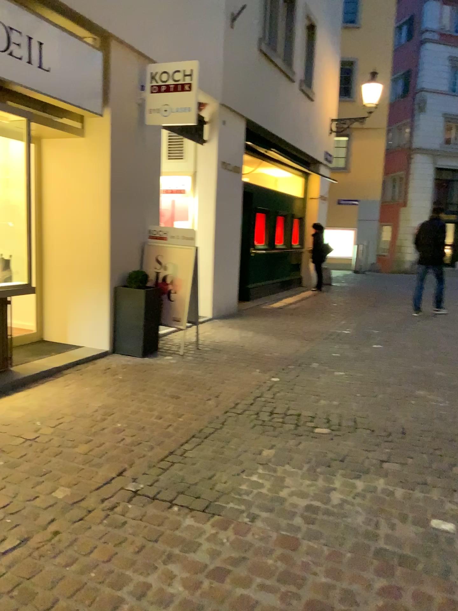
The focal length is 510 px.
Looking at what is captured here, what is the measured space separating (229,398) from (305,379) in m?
0.87

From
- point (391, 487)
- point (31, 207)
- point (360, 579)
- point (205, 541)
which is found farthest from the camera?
point (31, 207)

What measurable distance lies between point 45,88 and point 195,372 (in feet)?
8.97

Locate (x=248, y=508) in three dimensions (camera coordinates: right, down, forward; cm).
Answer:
(10, 101, 243)

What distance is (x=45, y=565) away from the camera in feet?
6.58

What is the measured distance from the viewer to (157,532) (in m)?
2.23

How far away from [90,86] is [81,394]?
2777 mm

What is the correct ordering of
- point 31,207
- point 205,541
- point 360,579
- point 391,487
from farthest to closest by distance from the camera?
point 31,207
point 391,487
point 205,541
point 360,579

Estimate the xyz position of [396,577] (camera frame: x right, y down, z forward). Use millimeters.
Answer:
(646, 1072, 1943)

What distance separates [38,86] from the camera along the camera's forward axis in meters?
4.04

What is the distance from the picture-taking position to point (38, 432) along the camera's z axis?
127 inches

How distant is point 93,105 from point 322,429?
138 inches

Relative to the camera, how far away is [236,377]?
459 centimetres

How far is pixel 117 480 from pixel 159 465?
275 millimetres

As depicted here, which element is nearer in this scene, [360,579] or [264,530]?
[360,579]

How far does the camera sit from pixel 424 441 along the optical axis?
126 inches

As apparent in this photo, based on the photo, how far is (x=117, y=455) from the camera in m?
2.98

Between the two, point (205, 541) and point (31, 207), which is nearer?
point (205, 541)

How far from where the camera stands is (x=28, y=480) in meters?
2.66

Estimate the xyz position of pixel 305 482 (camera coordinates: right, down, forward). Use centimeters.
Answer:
(41, 97, 267)

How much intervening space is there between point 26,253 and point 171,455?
2218 mm

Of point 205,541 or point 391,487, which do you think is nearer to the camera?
point 205,541

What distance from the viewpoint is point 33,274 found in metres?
4.25
